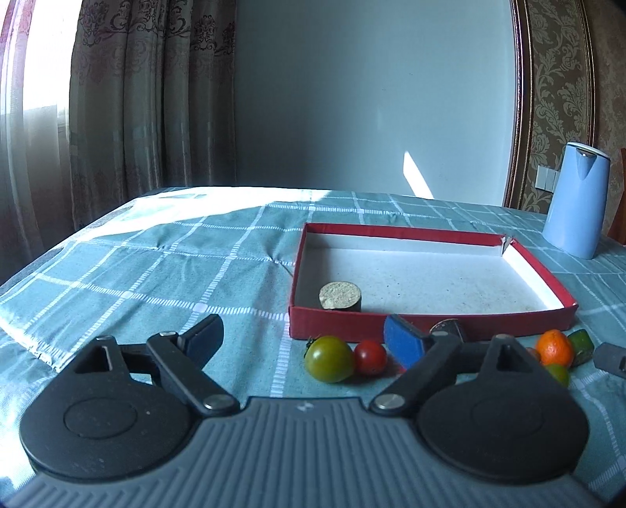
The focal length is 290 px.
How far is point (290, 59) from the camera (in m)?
1.06
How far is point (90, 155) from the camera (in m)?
0.68
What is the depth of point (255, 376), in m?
0.19
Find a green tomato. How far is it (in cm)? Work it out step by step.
Location: (329, 358)
Edge pixels: (304, 359), (354, 359)
Size in the image = 354 - 304 = 50 px
True size ≈ 3.4 cm
Distance = focal length × true size / size in the image = 290 × 3.4 / 50 = 19.7 cm
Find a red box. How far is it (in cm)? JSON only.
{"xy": [490, 272], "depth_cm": 33.5}
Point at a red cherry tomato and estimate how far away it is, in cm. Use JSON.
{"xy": [370, 355], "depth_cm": 19.1}
